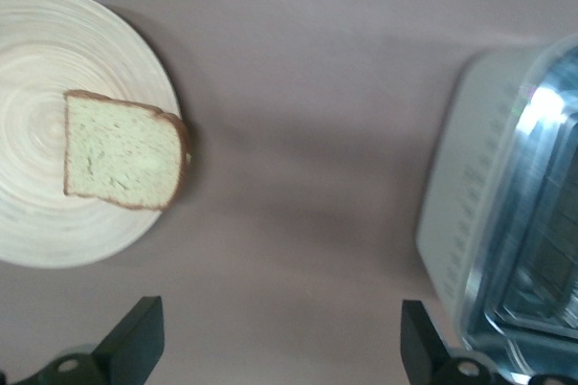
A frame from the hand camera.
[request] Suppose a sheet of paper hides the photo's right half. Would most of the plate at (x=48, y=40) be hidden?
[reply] no
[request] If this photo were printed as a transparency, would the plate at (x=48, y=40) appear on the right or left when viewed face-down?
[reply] right
